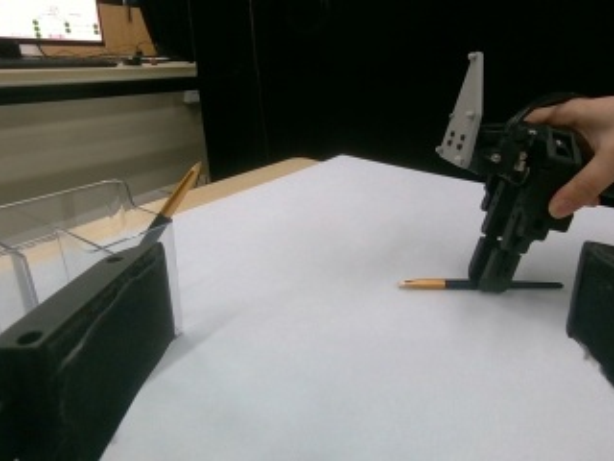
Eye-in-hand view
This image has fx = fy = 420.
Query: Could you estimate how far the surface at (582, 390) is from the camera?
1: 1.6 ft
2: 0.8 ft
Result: 2
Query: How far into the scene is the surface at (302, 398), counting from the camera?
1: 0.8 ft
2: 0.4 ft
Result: 1
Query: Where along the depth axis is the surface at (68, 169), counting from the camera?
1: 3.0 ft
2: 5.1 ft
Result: 2
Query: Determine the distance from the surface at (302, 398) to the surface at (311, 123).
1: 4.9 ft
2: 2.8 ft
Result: 1
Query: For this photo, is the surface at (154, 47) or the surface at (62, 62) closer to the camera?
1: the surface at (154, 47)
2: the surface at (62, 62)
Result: 2
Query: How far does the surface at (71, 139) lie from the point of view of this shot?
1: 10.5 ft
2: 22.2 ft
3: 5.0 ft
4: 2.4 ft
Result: 3
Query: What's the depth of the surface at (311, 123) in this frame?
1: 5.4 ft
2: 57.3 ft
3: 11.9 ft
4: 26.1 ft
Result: 1
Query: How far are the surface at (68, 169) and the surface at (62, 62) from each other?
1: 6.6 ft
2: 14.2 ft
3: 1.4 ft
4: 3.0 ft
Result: 3
